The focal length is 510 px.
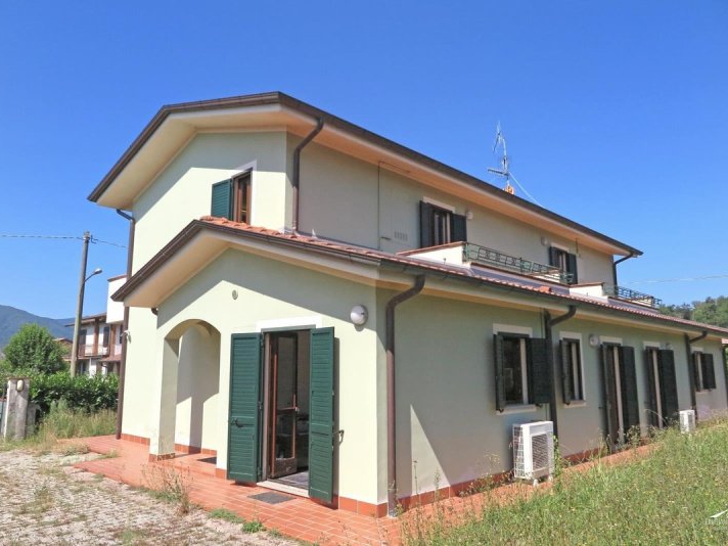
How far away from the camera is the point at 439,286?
6.90 metres

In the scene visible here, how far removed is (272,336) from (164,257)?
2.65 m

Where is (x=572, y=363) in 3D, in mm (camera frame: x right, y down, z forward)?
(4420, 1924, 10970)

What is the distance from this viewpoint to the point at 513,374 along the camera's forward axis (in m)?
9.27

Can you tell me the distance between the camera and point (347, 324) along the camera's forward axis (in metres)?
6.95

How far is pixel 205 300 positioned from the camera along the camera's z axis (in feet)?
30.9

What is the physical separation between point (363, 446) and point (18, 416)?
37.2ft

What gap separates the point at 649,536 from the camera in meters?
4.25

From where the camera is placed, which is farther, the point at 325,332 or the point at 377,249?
the point at 377,249

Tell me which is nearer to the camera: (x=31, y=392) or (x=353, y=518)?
(x=353, y=518)

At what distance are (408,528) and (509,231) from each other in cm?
1223

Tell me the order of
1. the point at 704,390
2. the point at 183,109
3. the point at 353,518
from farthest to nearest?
the point at 704,390 > the point at 183,109 > the point at 353,518

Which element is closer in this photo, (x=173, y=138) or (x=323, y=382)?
(x=323, y=382)

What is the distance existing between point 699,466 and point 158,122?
12071mm

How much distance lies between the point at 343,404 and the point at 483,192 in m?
8.59

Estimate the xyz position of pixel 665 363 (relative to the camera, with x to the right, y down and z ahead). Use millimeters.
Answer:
(8179, 2460, 14078)

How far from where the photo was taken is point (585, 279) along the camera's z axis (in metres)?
19.6

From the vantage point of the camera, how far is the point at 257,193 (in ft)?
33.8

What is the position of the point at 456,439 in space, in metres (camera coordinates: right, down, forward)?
(1.35, 2.42, 7.49)

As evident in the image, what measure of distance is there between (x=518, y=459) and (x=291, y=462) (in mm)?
3729

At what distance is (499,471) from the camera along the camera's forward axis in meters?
8.29

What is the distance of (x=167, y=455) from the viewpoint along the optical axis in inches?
398

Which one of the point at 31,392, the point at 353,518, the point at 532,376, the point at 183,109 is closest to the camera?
the point at 353,518
